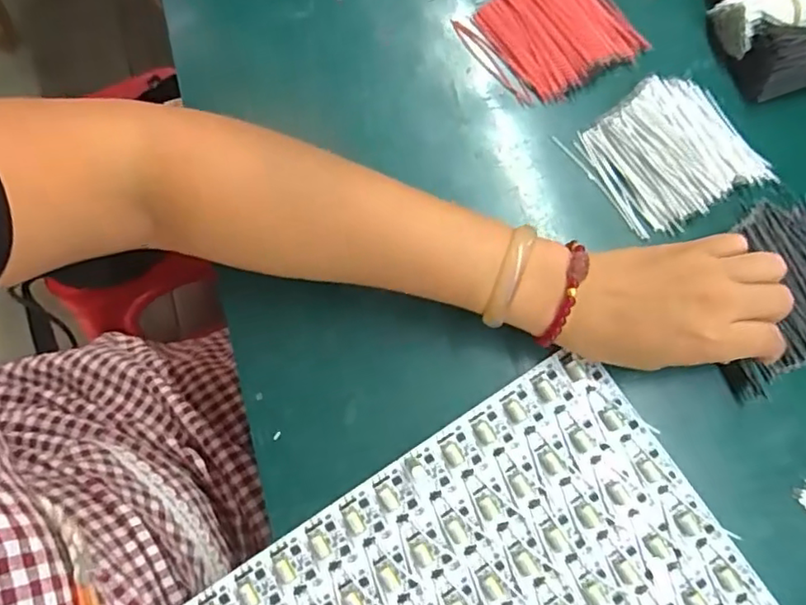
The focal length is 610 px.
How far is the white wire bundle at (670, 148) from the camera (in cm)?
39.8
